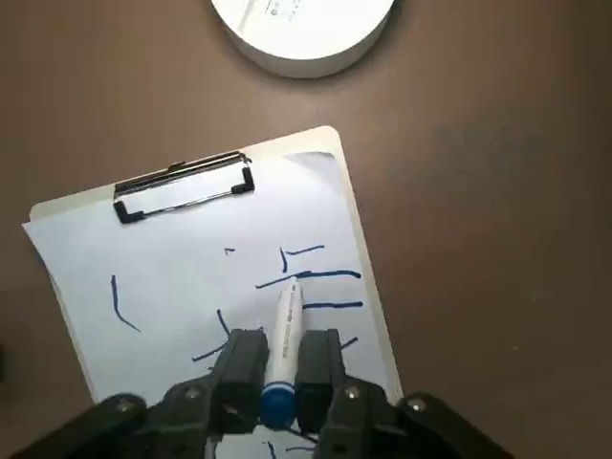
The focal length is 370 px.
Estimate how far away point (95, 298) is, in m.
0.26
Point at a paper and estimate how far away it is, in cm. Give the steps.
Position in the image: (154, 289)
Opposite edges: (73, 337), (361, 266)
Span in pixels = √((361 - 73)² + (337 - 266)²) = 297 px
Physical span ≈ 21.3 cm
Depth = focal length · physical span / span in pixels = 370 · 21.3 / 297 = 26.5 cm
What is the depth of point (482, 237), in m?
0.26
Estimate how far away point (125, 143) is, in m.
0.25
